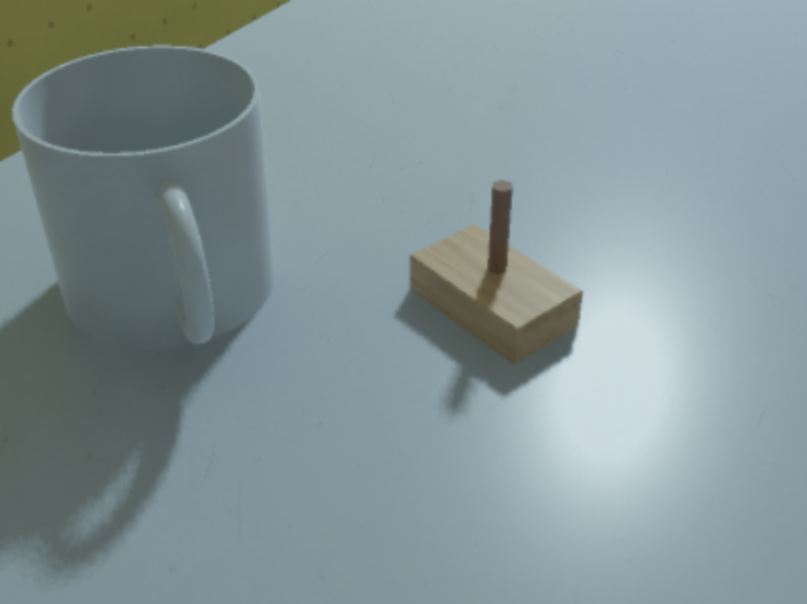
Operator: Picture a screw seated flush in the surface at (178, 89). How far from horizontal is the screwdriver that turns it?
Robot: 1 deg.
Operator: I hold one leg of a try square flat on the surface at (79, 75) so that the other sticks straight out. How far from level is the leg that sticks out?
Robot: 1 deg.
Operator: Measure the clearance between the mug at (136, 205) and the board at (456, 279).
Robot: 5.9cm.
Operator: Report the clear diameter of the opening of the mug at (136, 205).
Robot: 8.9cm.
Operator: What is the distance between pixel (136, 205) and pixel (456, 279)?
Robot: 13.0cm.
